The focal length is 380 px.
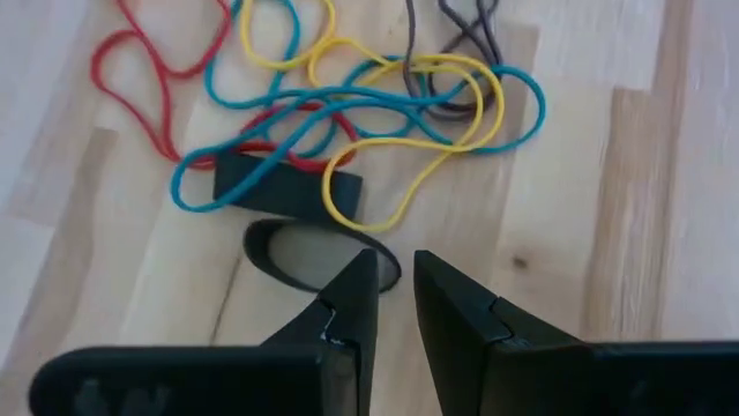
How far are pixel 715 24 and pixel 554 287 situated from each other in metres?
0.115

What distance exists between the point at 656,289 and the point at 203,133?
0.179 metres

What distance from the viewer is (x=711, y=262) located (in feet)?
0.413

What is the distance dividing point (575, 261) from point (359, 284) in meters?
0.090

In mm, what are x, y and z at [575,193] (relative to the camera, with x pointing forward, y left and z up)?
(135, -75, 4)

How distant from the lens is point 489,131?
142 mm

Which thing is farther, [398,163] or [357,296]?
[398,163]

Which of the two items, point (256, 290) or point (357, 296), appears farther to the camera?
point (256, 290)

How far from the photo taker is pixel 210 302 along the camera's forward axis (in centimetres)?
14.4

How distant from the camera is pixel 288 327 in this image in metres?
0.063

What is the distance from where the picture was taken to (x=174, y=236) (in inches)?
5.94

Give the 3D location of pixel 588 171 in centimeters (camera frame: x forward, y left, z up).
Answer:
(13.6, -8.0, 1.2)

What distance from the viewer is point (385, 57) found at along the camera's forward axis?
5.97 inches

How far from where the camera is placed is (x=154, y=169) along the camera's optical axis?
15.7 cm

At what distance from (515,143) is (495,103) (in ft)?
0.057

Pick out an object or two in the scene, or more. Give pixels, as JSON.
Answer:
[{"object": "yellow band", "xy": [381, 173]}, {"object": "wide black band", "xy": [303, 225]}, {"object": "blue band", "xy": [348, 116]}]

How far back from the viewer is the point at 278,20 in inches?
6.36

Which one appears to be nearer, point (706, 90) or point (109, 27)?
point (706, 90)
